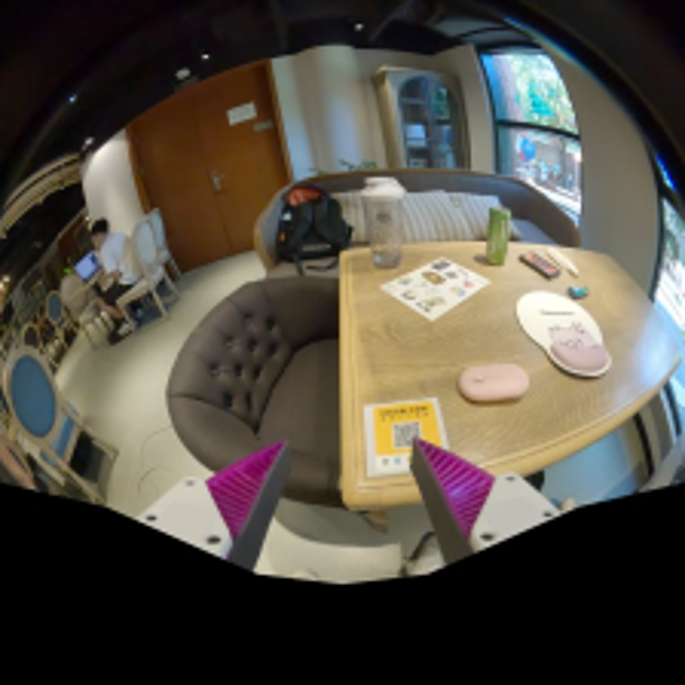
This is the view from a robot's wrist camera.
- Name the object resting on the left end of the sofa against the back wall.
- A backpack
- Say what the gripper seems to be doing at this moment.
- The open, empty gripper is facing a table of small items, perhaps about to pick something up.
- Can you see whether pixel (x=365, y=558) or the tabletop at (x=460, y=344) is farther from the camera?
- Pixel (x=365, y=558)
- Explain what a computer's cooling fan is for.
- It moves air through the computer to carry heat away from its components.
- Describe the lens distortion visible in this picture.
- The image has strong fisheye distortion, with curved lines and dark edges.
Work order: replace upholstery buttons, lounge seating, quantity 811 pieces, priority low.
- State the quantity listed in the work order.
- 811 pieces
